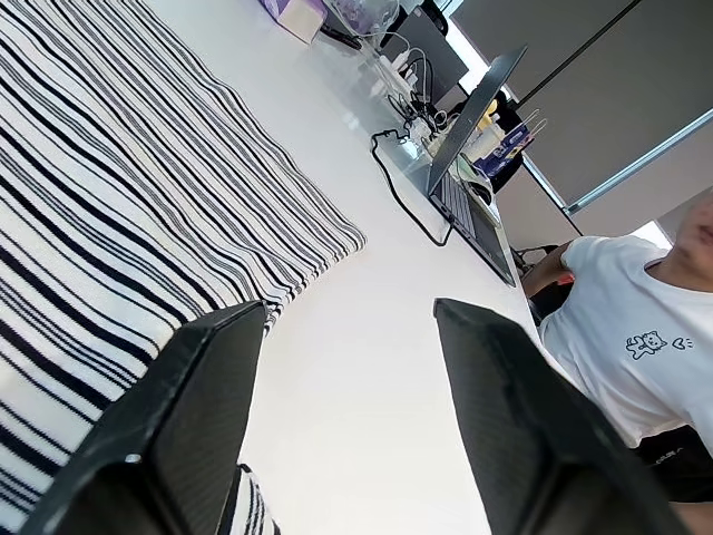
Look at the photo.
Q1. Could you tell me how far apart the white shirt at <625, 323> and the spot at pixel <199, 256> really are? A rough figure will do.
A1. 83 centimetres

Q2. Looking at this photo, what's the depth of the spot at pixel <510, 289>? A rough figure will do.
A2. 66 centimetres

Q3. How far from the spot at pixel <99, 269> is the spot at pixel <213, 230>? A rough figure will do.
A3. 7 centimetres

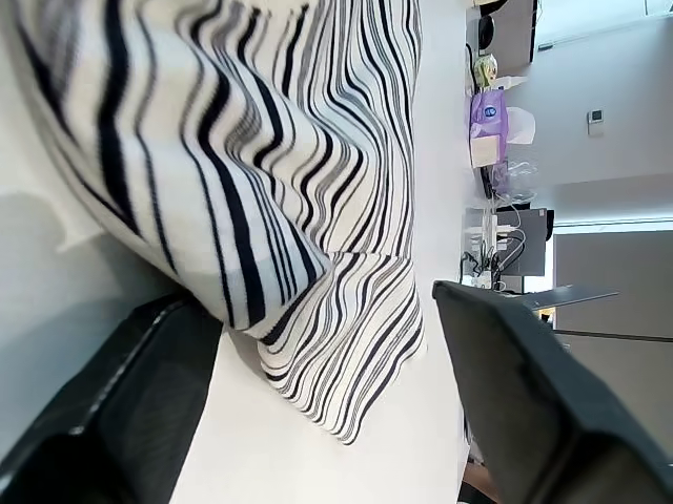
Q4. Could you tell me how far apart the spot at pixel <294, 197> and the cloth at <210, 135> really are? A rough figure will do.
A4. 4 centimetres

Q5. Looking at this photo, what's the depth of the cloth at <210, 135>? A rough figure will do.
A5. 7 centimetres

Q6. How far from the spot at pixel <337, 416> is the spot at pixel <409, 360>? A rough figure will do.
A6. 7 centimetres

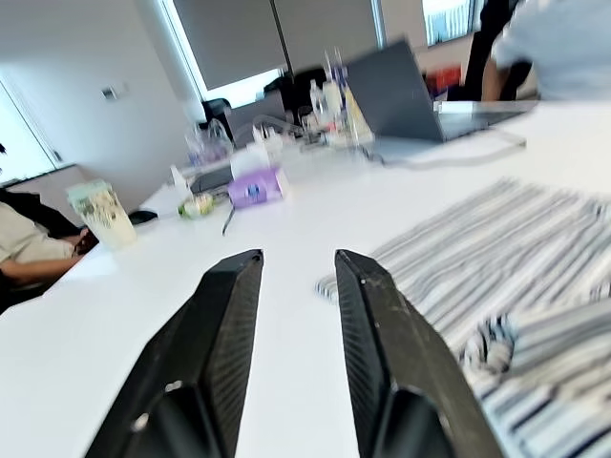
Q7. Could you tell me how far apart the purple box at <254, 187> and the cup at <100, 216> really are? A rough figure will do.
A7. 35 centimetres

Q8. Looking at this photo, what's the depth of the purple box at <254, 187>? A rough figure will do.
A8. 66 centimetres

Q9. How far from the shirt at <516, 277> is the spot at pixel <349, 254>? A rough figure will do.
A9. 26 centimetres

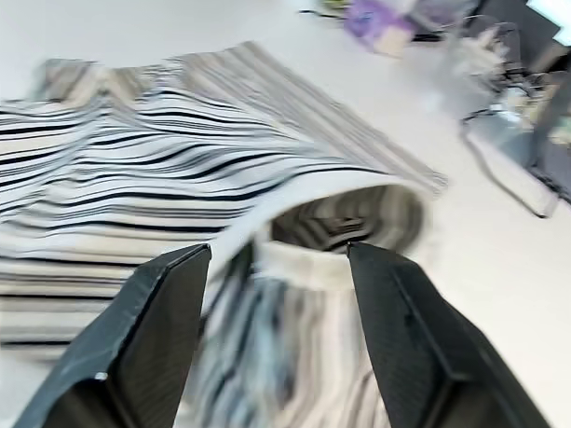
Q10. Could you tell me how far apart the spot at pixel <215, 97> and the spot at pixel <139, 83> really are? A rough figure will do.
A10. 7 centimetres

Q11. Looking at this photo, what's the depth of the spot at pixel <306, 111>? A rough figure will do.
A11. 37 centimetres

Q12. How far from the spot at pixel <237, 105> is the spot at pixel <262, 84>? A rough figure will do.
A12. 7 centimetres

